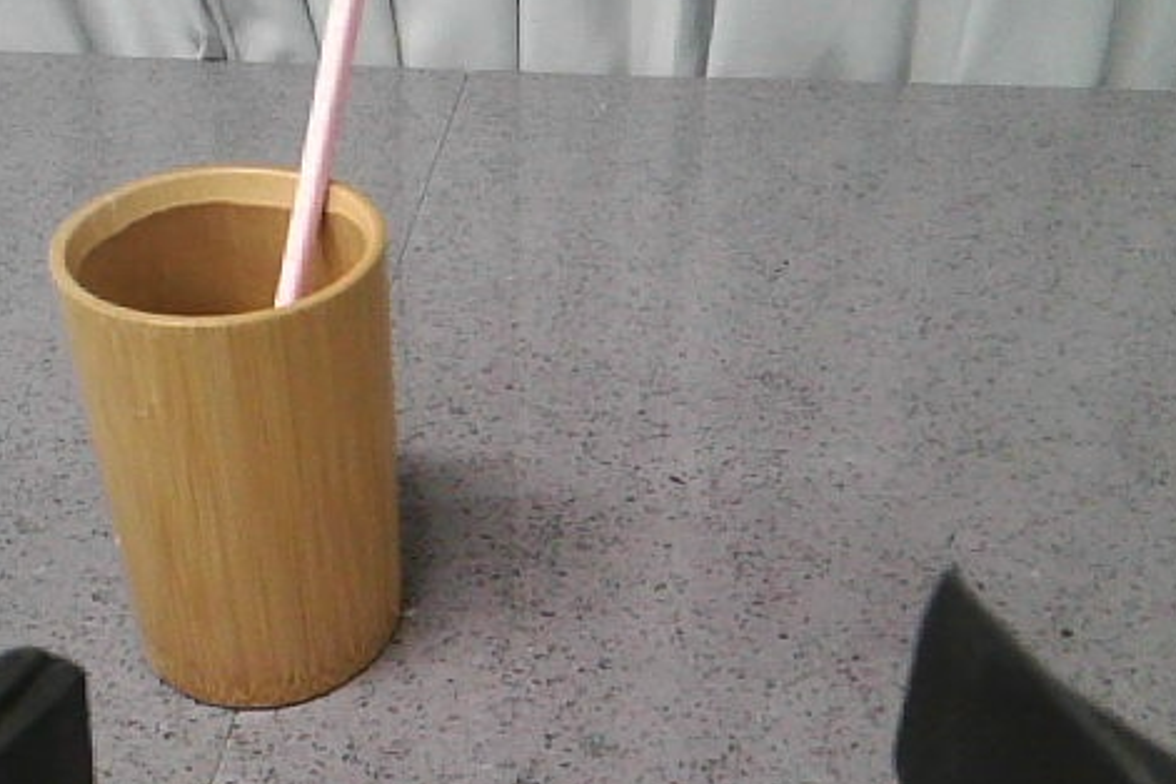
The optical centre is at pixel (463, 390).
[request] Can you work out the 3D position of the tan bamboo cylinder relative to the camera? Please use x right, y down, z forward and give the numbers in cm.
[reply] (-5.2, 0.6, 28.7)
